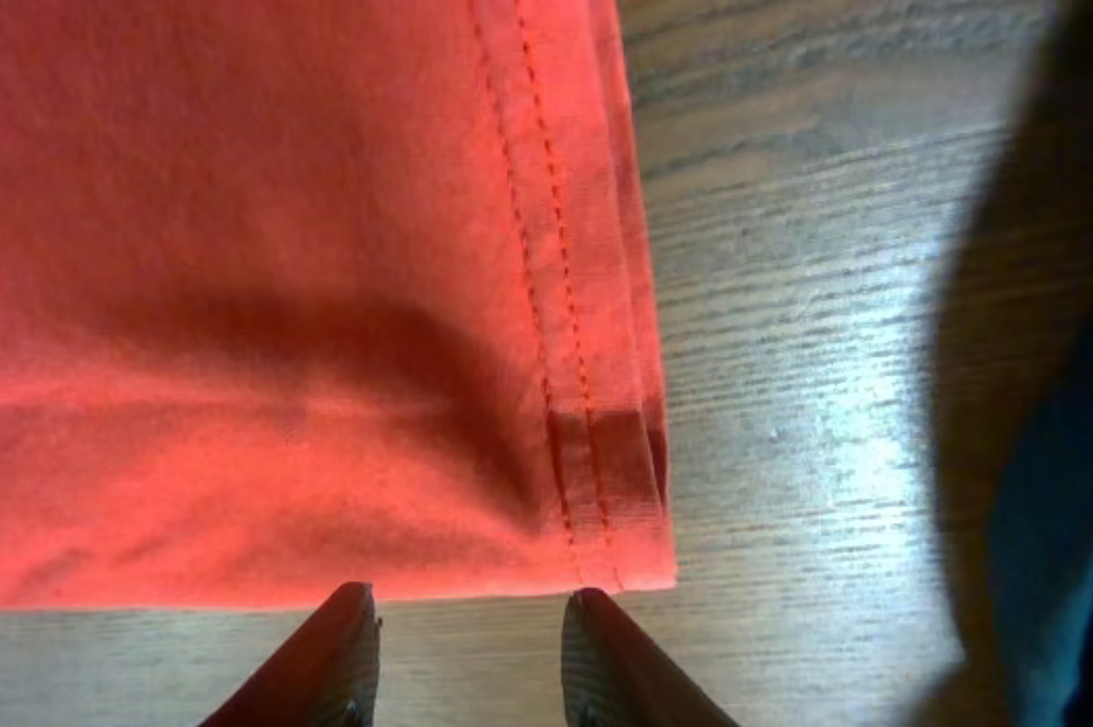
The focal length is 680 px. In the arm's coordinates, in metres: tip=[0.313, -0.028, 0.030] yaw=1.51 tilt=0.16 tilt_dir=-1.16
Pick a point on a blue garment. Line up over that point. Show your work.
Blue garment: at (1067, 507)
Spot straight below the gripper: (496, 462)
Gap right in the image: about 0.084 m
Gap up in the image: about 0.014 m, ignoring height (the point only appears below the landing spot because of the viewpoint)
Image right, in the arm's axes = (cos(yaw), sin(yaw)) = (cos(1.51), sin(1.51)) = (0.061, 0.998)
Image up, in the arm's axes = (-sin(yaw), cos(yaw)) = (-0.998, 0.061)
Move = gap right * image right + gap up * image up = 0.084 * (0.061, 0.998) + 0.014 * (-0.998, 0.061) = (-0.009, 0.085) m
Goal = tip + move = (0.313, -0.028) + (-0.009, 0.085) = (0.304, 0.057) m
Length of the move = sqrt((-0.009)^2 + 0.085^2) = 0.085 m
Already lined up (within 0.02 m)? 0.085 >= 0.02, so no
